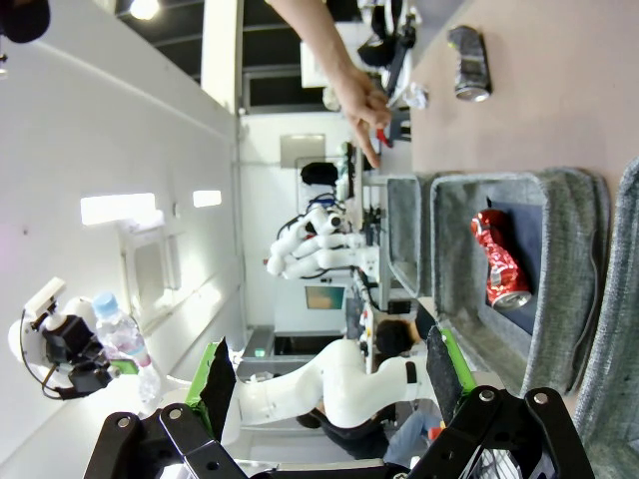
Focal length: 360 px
pixel <8, 239> range from camera (metres)	1.35
pixel <62, 189> depth (from camera) (metres)	1.80
pixel <328, 219>-pixel <247, 156> closer to camera	pixel <328, 219>
pixel <62, 189> to pixel <194, 123> straight line (metres)	2.43
pixel <194, 123> distance to camera (metres)	3.95
